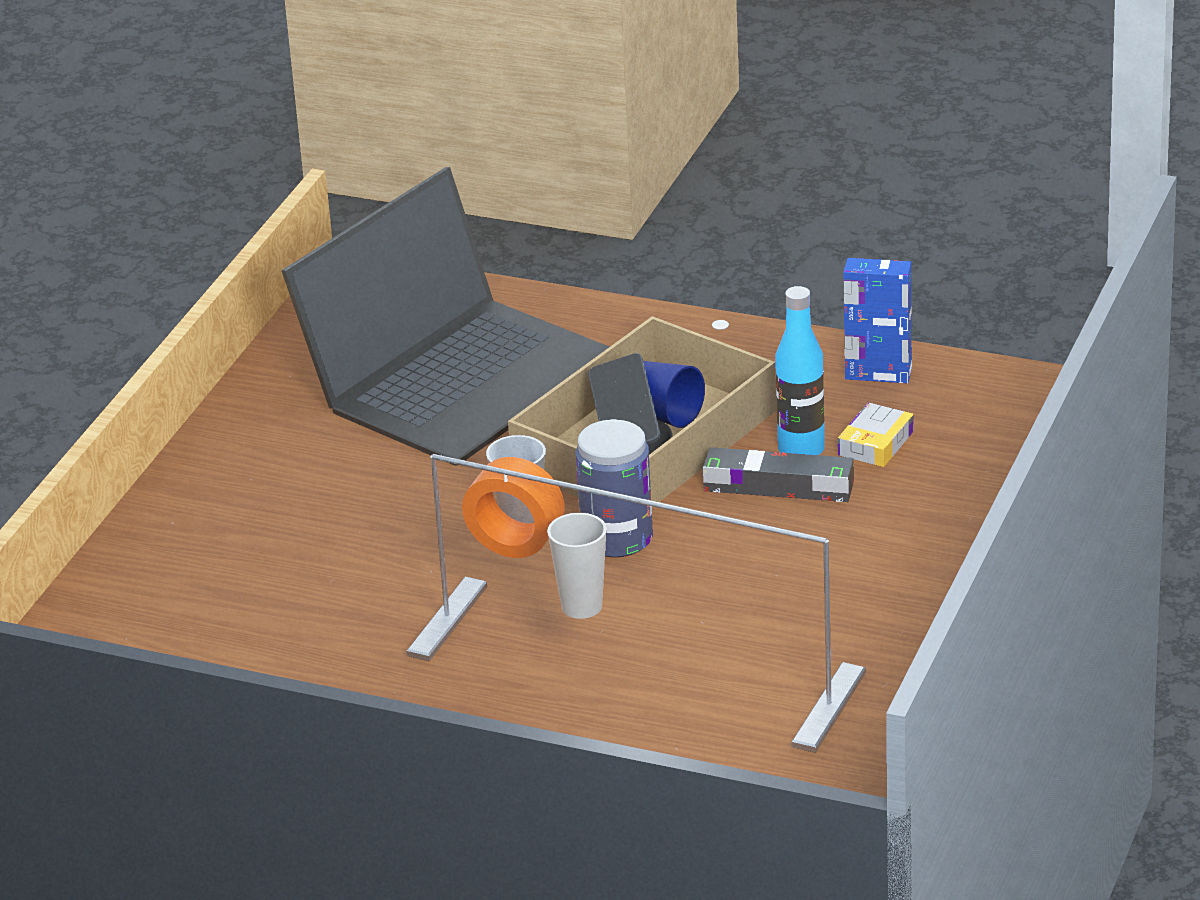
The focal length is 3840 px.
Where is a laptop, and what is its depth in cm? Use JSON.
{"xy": [423, 328], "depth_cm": 513.4}
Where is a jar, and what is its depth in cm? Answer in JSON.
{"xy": [620, 471], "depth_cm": 465.6}
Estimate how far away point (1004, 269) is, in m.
6.59
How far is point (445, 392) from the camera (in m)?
5.04
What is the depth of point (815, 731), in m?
4.41
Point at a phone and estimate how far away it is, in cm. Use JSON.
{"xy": [625, 394], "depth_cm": 488.1}
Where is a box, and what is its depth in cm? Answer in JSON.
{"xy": [875, 434], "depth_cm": 488.0}
